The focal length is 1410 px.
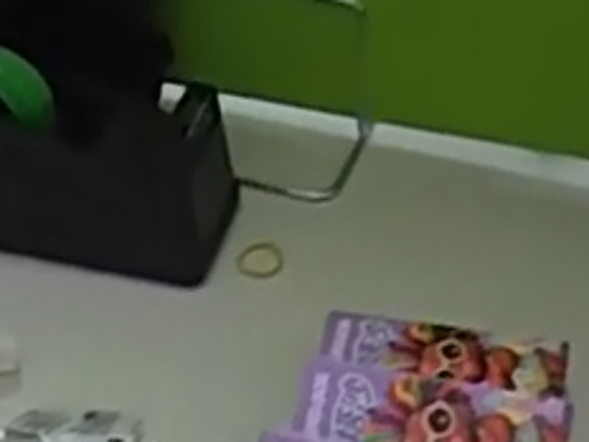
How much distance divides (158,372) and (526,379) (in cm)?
14.1

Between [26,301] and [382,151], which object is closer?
[26,301]

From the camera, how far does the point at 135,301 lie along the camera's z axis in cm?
57.5

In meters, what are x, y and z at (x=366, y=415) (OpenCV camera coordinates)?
(0.024, 0.065, 0.471)

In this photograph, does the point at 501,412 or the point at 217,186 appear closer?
the point at 501,412

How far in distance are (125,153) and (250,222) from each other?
6.9 cm

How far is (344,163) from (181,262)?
10.0 centimetres

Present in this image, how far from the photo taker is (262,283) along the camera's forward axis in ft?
1.90

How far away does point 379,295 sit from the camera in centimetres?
56.9

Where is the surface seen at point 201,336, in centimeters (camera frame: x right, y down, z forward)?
(-3.7, 4.6, 56.1)

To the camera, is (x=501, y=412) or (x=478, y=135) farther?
(x=478, y=135)

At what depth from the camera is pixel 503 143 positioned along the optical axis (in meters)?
0.68

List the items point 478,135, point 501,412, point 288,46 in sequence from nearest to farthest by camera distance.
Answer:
point 501,412 < point 288,46 < point 478,135

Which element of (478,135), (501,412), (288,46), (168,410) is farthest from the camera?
(478,135)

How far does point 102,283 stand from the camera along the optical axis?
1.916ft

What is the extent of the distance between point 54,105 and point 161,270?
0.08 m

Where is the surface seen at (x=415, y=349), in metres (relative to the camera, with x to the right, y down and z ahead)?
(0.044, 0.047, 0.522)

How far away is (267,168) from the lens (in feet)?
2.07

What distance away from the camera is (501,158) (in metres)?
0.64

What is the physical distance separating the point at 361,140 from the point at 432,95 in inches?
2.78

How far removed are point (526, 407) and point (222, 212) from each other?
7.02 inches

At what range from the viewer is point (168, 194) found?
567 mm

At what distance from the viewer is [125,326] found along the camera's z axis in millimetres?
563
